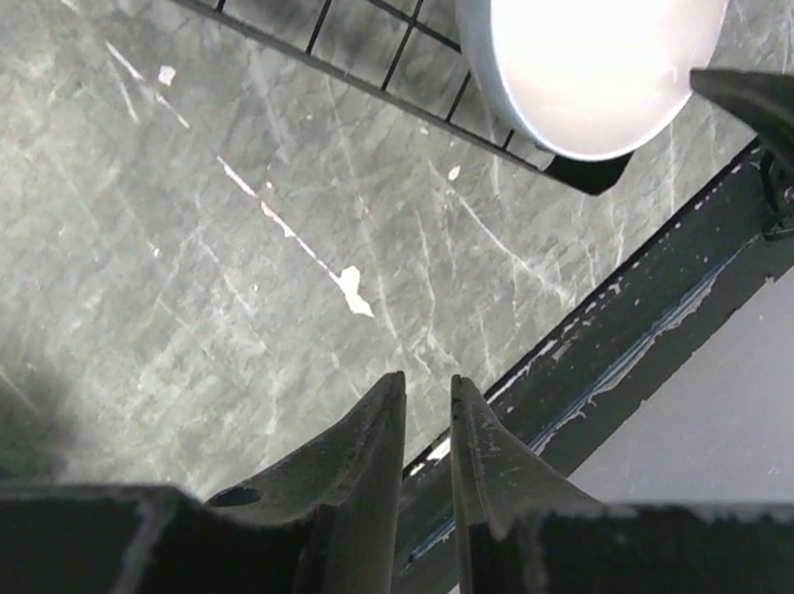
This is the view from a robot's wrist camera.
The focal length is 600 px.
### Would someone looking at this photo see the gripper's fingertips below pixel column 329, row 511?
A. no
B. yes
A

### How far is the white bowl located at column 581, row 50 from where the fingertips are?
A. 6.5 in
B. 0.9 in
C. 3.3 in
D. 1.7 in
A

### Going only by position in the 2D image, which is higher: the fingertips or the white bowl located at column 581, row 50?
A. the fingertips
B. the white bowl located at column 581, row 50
B

